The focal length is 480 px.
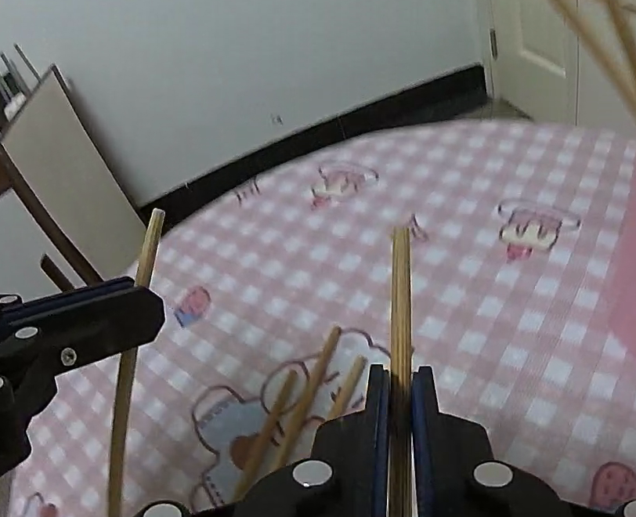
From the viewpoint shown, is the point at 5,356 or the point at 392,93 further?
the point at 392,93

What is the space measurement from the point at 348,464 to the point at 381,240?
0.762 ft

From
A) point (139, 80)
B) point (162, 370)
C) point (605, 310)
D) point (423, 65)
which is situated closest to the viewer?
point (605, 310)

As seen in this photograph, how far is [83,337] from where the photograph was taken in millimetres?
122

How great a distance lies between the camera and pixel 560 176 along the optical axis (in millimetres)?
296

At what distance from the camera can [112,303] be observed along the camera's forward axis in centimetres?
13.4

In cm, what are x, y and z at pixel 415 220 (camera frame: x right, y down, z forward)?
(6.3, -2.5, 30.8)

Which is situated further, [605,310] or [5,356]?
[605,310]

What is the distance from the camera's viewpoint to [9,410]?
0.275 feet

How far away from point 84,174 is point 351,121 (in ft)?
2.975

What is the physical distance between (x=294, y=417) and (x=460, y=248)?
0.138 m

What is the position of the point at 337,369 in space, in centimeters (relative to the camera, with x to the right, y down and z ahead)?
(0.9, 5.8, 24.9)

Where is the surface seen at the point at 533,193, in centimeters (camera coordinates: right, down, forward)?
(13.9, -4.3, 29.2)

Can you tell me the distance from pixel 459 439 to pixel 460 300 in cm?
17.5

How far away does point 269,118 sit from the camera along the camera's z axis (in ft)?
5.152

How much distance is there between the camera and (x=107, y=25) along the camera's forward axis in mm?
1221

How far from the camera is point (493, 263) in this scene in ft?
0.870

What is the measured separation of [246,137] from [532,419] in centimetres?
151.5

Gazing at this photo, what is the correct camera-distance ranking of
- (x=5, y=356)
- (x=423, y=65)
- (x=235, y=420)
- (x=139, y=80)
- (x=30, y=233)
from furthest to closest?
(x=423, y=65) > (x=139, y=80) > (x=30, y=233) > (x=235, y=420) > (x=5, y=356)

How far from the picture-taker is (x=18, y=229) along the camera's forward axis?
88.4cm

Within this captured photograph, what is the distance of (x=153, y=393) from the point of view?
0.276 metres

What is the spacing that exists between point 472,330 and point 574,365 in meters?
0.056

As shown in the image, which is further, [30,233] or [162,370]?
[30,233]
